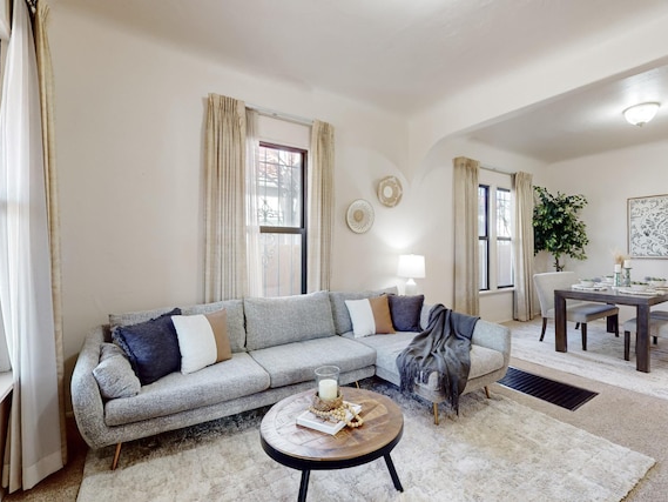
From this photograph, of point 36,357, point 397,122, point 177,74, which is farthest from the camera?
point 397,122

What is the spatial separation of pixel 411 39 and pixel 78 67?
256 centimetres

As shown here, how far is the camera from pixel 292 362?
255 centimetres

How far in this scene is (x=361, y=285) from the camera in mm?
4062

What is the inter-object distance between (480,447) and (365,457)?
1105mm

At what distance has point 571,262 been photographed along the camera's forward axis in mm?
6322

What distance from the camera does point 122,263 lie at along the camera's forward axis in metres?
2.74

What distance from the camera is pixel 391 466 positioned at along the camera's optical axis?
1.78 m

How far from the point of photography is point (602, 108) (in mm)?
3908

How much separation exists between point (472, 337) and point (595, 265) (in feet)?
15.1

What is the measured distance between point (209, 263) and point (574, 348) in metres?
4.43

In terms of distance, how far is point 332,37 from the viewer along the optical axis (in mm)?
2678

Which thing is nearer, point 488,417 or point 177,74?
point 488,417

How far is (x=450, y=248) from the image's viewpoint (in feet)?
16.4

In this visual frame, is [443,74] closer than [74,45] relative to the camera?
No

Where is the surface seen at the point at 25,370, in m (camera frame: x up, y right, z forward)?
(-0.65, -1.69, 1.88)

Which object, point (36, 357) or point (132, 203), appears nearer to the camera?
point (36, 357)

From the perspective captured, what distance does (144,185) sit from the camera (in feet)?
9.27

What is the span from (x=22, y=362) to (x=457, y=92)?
4.18m

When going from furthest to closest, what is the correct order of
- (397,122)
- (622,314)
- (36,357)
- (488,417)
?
(622,314), (397,122), (488,417), (36,357)

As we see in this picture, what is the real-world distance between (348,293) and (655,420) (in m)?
2.61

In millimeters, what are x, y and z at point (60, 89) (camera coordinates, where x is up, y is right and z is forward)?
(1185, -2012, 2531)

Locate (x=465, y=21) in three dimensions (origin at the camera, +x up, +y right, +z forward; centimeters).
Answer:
(168, 96, 247)
